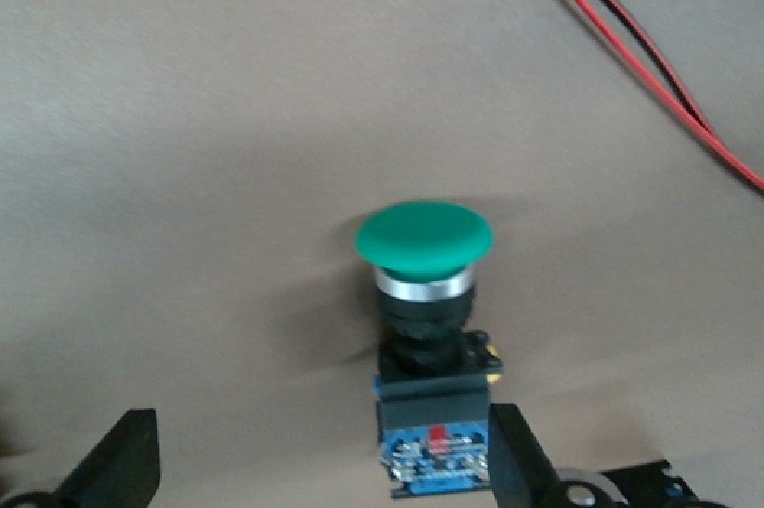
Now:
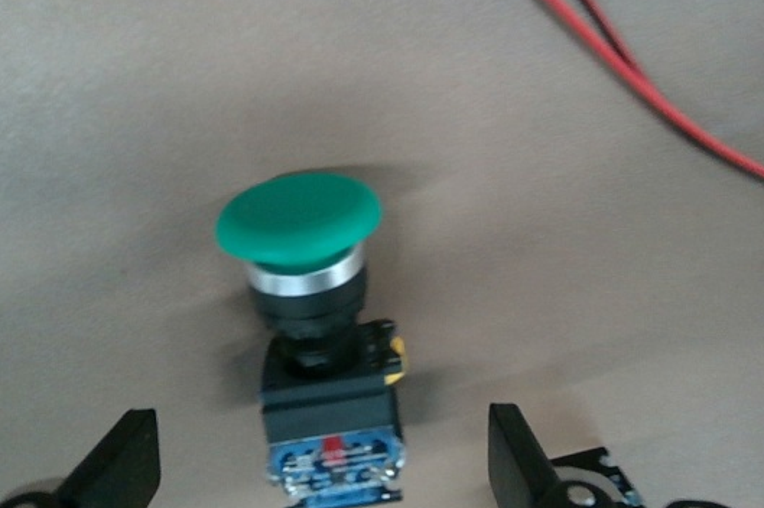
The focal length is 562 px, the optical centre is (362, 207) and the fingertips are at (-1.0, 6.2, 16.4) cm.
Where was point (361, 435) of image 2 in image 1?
[463, 427]
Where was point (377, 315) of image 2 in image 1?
[478, 324]
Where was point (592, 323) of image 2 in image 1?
[659, 344]
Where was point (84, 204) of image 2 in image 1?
[235, 217]
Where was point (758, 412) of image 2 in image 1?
out of view
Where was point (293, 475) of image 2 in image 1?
[401, 460]
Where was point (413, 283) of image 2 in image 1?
[506, 299]
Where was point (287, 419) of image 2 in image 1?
[399, 409]
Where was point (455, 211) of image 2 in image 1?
[547, 238]
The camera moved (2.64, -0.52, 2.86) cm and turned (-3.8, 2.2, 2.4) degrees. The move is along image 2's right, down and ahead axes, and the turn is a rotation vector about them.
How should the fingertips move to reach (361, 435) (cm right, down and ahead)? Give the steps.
Same point in image 1: (463, 427)
Lens distortion: small
Corrected for the turn = (463, 427) rotated by (3.8, -2.2, -2.4) degrees = (447, 380)
Shift in x = 447 − 361 = 86 px
Pixels from centre = 447 − 362 = 85 px
Depth = (focal length × move right − pixels from centre × move ahead) / shift = (562 × 2.64 − 85 × 2.86) / 86 = (1483.68 − 243.1) / 86 = 1240.58 / 86 = 14.4 cm
Right of the camera = (x − centre x) × depth / focal length = (361 − 362) × 14.4 / 562 = 0.0 cm
Down from the camera = (y − centre y) × depth / focal length = (435 − 207) × 14.4 / 562 = 5.8 cm
From the fingertips = (right, down, depth) − fingertips = (0.0, 5.8, 14.4) − (-1.0, 6.2, 16.4) = (1.0, -0.4, -2.0) cm
Would the fingertips close on that exact spot? yes
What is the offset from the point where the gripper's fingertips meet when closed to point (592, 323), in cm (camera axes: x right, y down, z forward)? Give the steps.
Same point in image 1: (659, 344)
Lens distortion: small
Corrected for the turn = (659, 344) rotated by (3.8, -2.2, -2.4) degrees = (633, 291)
Shift in x = 633 − 592 = 41 px
Pixels from centre = 633 − 362 = 271 px
Depth = (focal length × move right − pixels from centre × move ahead) / shift = (562 × 2.64 − 271 × 2.86) / 41 = (1483.68 − 775.06) / 41 = 708.62 / 41 = 17.3 cm
Right of the camera = (x − centre x) × depth / focal length = (592 − 362) × 17.3 / 562 = 7.1 cm
Down from the camera = (y − centre y) × depth / focal length = (323 − 207) × 17.3 / 562 = 3.6 cm
From the fingertips = (right, down, depth) − fingertips = (7.1, 3.6, 17.3) − (-1.0, 6.2, 16.4) = (8.1, -2.6, 0.9) cm
Would the fingertips close on that exact spot? no
